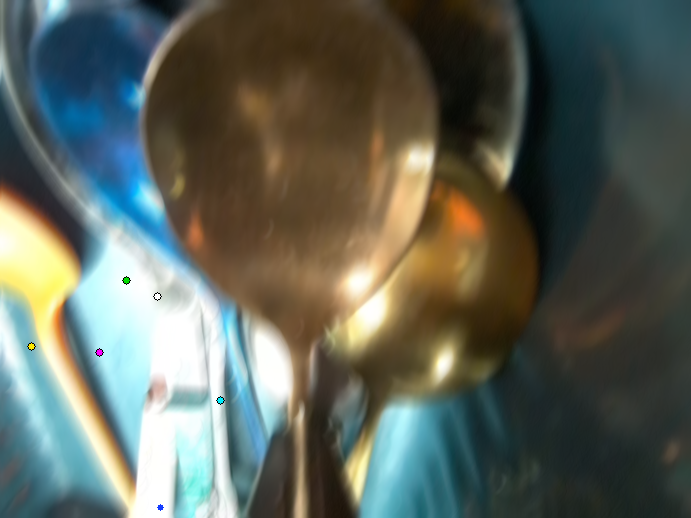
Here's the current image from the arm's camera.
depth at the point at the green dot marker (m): 0.092
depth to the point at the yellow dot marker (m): 0.106
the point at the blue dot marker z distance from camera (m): 0.129
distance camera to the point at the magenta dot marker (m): 0.106
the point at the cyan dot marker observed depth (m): 0.101
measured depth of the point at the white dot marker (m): 0.093
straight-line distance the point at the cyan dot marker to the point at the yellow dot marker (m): 0.068
